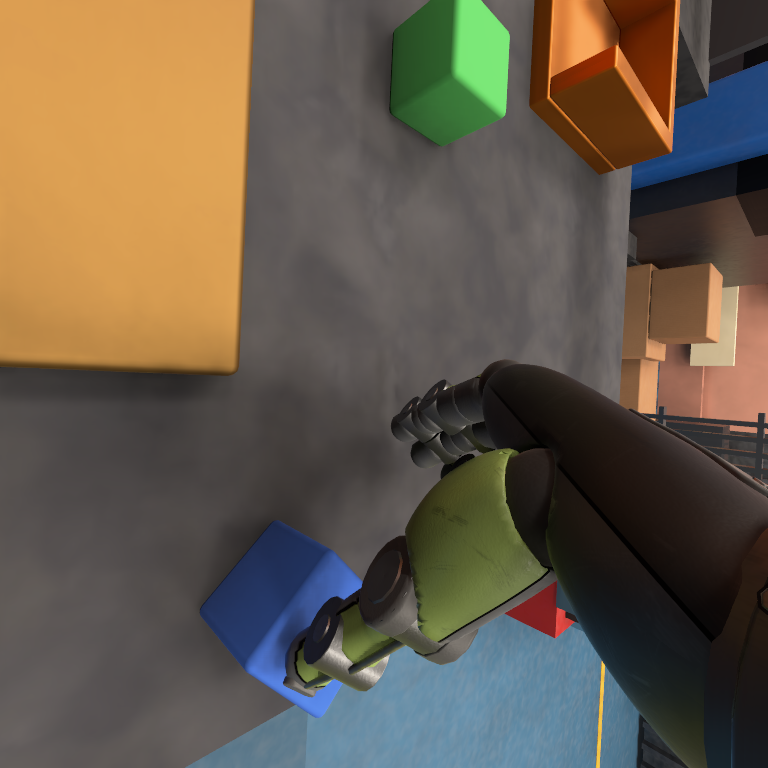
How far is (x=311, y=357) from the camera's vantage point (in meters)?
0.19

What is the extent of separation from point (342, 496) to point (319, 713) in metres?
0.09

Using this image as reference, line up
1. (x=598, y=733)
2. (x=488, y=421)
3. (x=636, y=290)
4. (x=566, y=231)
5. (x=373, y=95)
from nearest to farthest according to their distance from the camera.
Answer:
1. (x=488, y=421)
2. (x=373, y=95)
3. (x=566, y=231)
4. (x=636, y=290)
5. (x=598, y=733)

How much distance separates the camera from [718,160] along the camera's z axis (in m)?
1.62

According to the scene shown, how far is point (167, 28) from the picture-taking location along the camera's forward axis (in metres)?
0.13

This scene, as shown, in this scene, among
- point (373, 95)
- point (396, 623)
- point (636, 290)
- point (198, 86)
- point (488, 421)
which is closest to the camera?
point (396, 623)

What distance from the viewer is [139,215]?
5.08 inches

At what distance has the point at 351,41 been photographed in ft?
0.65

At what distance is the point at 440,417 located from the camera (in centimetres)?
16.9

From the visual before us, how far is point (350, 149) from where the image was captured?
0.20 metres

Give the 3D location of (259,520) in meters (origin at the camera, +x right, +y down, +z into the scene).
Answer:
(-0.053, 0.058, 0.177)

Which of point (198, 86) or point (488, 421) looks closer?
point (488, 421)

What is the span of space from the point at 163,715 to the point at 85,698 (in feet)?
0.10

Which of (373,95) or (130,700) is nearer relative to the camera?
(130,700)

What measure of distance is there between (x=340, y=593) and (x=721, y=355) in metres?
4.04

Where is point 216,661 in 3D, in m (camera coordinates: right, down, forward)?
(-0.067, 0.110, 0.167)

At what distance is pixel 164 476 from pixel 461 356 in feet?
0.60

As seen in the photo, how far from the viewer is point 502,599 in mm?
86

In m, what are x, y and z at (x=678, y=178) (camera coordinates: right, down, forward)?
(1.240, -0.866, 1.764)

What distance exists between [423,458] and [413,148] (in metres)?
0.17

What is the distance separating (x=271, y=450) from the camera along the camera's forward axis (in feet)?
0.59

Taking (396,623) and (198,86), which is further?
(198,86)

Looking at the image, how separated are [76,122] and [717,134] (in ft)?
6.98
